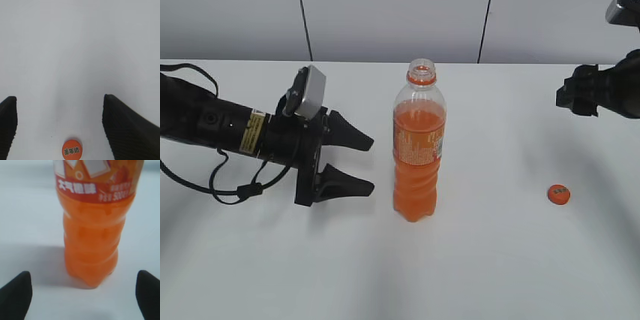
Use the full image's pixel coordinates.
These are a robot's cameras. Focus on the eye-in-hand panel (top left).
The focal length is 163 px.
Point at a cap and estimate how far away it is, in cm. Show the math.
Position in the image: (72, 150)
Edge pixels: (62, 149), (82, 149)
Size in the image = 82 - 62 = 20 px
True size: about 2.8 cm
Distance = focal length * true size / size in the image = 163 * 2.8 / 20 = 22.8 cm
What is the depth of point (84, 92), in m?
0.263
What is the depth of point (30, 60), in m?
0.293
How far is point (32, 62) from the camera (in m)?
0.291
